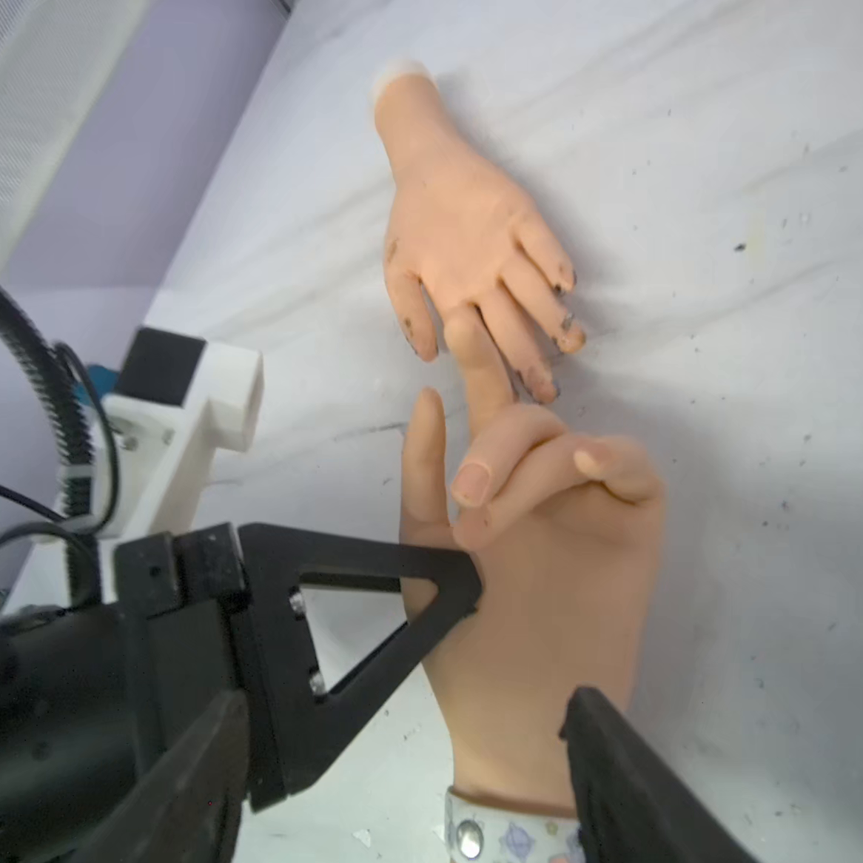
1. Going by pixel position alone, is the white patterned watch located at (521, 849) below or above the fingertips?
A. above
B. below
B.
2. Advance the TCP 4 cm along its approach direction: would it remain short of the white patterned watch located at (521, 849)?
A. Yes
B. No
B.
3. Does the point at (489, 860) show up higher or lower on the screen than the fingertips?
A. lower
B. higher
A.
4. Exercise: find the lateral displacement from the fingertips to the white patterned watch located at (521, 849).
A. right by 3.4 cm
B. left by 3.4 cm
A.
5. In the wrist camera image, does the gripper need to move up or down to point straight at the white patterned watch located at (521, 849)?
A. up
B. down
B.
